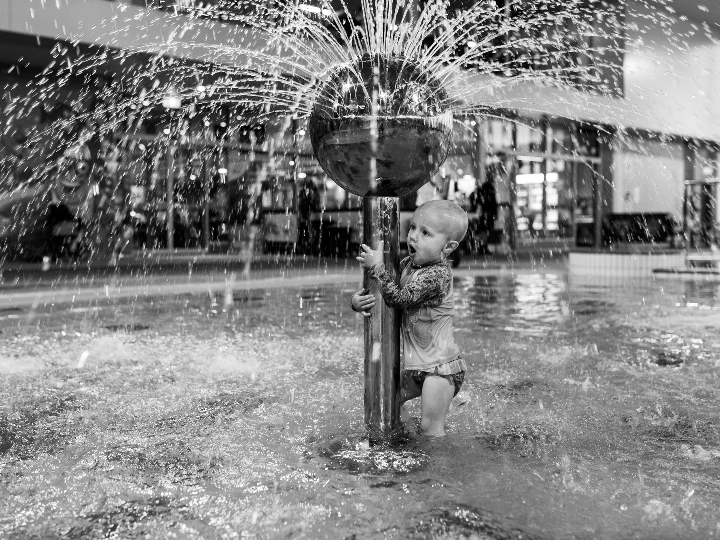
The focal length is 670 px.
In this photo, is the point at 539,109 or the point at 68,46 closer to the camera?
the point at 68,46

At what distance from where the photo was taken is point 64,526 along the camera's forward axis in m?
1.70

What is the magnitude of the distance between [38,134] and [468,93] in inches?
464

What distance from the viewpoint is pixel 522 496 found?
75.5 inches

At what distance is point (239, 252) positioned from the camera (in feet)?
51.7

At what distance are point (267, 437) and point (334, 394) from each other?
2.33 ft

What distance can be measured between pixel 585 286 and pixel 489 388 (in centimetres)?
604

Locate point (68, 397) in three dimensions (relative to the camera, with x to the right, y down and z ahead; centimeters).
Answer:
(-136, 60, 311)

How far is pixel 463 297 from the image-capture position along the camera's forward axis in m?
7.47

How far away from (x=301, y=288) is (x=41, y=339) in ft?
13.2

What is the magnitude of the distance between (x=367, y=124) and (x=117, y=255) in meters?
12.1

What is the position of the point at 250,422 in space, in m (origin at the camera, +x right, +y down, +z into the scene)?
(-0.43, 0.61, 2.67)

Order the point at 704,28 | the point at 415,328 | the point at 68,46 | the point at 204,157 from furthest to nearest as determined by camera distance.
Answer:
the point at 704,28, the point at 204,157, the point at 68,46, the point at 415,328

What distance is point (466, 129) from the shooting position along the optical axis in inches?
706

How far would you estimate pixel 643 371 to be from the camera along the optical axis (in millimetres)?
3751

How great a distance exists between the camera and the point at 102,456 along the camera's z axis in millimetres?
2264

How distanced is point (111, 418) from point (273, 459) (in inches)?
36.0

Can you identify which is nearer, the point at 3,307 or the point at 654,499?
the point at 654,499

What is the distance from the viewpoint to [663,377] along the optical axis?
3611 mm

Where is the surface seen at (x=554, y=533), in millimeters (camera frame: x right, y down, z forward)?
(484, 656, 1679)

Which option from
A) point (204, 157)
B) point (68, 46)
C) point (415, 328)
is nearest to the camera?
point (415, 328)

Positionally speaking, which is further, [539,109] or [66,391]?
[539,109]

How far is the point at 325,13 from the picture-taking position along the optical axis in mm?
5121
